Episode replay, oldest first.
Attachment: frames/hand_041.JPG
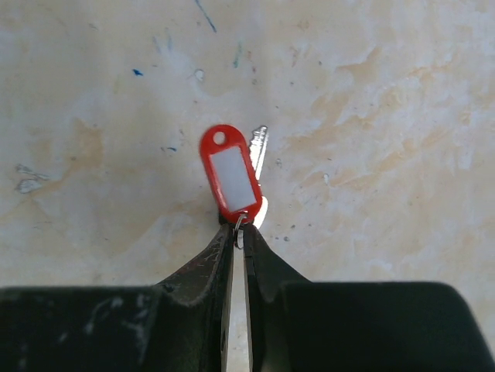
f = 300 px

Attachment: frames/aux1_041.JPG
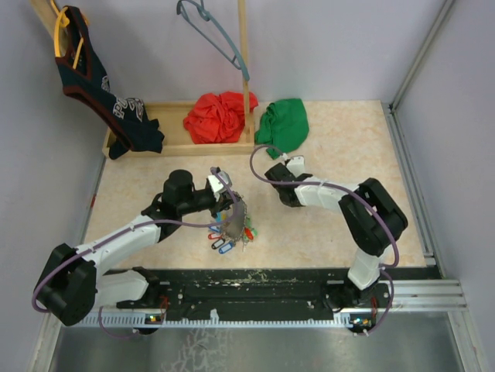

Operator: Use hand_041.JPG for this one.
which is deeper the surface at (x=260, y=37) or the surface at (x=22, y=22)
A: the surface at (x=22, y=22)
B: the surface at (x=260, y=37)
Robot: B
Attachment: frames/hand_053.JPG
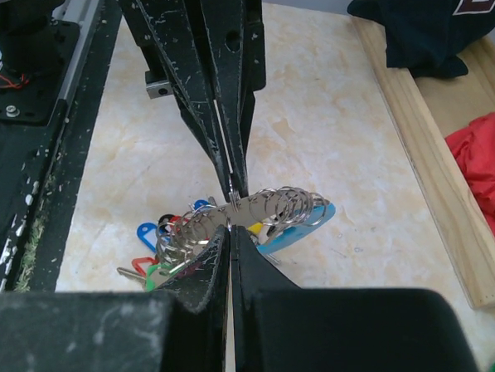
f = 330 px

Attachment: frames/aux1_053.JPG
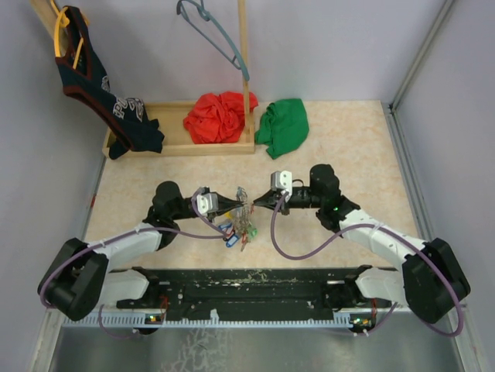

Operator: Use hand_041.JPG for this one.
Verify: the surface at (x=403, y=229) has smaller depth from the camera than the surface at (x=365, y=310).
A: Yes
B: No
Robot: B
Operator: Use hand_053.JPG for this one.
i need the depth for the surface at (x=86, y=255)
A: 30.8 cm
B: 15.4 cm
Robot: A
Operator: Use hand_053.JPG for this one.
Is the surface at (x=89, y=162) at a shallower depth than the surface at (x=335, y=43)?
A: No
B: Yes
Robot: B
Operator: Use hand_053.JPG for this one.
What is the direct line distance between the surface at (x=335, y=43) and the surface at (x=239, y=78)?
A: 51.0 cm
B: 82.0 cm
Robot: A
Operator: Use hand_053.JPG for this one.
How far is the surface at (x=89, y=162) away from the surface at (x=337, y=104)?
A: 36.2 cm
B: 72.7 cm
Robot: A
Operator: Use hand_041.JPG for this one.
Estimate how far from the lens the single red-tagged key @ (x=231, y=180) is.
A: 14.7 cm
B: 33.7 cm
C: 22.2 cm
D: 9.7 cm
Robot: A
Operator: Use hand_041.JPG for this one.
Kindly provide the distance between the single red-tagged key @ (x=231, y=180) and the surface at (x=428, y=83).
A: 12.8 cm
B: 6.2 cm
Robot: A
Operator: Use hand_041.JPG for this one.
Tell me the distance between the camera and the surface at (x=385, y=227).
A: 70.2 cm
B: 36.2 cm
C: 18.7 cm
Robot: C
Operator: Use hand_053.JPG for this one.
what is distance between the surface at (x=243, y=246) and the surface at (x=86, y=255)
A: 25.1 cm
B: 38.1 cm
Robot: A
